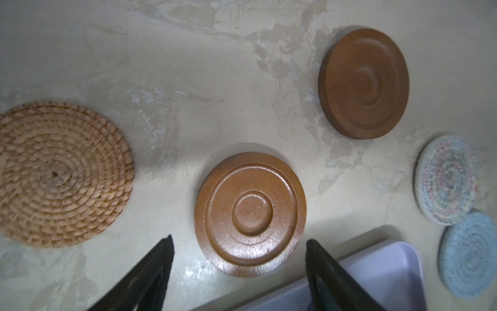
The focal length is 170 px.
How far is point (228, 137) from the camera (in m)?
0.166
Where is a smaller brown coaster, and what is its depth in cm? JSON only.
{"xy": [251, 200], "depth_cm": 16.9}
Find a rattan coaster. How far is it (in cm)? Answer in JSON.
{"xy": [68, 170], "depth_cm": 13.7}
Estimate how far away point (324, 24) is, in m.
0.185
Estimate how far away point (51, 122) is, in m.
0.133
